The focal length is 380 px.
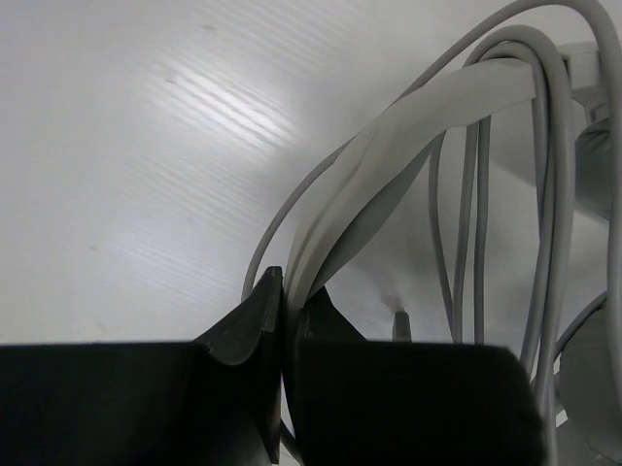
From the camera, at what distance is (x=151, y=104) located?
212mm

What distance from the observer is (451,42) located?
20.4 cm

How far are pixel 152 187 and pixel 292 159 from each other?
8.5cm

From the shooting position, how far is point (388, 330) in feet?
0.837

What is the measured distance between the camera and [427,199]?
9.02 inches

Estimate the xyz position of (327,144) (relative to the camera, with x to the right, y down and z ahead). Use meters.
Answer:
(0.009, -0.053, 0.219)

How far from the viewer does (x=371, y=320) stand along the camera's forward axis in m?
0.253

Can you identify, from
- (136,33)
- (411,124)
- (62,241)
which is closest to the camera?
(411,124)

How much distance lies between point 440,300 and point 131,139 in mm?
213

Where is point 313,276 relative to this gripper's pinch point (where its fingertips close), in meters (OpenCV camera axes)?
(0.007, -0.006, -0.045)

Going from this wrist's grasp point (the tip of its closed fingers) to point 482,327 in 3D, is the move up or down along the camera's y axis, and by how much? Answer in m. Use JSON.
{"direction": "down", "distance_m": 0.044}

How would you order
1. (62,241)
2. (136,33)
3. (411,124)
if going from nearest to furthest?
(411,124) < (136,33) < (62,241)

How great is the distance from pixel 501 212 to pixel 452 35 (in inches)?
4.15

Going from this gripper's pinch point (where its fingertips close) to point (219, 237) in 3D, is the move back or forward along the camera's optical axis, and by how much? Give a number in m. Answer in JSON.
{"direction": "forward", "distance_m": 0.086}

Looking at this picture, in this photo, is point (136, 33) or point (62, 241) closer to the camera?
point (136, 33)

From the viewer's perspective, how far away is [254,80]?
0.209 metres

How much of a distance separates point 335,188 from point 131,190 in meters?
0.167

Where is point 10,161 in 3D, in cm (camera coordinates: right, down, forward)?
(-17.6, -4.4, 22.1)

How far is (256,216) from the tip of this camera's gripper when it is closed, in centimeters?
9.1

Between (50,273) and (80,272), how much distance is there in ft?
0.064

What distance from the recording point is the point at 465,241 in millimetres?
233

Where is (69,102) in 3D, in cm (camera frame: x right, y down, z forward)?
(-13.5, -7.5, 21.1)

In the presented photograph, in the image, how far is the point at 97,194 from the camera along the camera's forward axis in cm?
22.7

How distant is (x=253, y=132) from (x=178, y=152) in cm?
4.5

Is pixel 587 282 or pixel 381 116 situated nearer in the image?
pixel 381 116

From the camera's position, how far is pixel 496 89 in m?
0.098

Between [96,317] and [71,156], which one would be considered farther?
[96,317]
